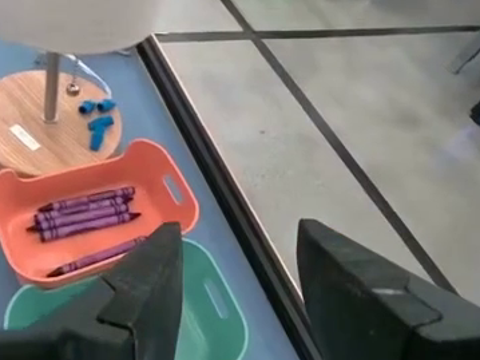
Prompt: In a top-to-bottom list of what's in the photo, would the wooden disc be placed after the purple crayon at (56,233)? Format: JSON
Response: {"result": "no"}

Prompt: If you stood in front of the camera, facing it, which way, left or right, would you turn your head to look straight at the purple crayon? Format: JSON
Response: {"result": "right"}

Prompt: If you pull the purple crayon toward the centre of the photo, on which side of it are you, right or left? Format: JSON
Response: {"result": "right"}

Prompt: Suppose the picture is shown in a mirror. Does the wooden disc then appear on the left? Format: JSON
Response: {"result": "no"}

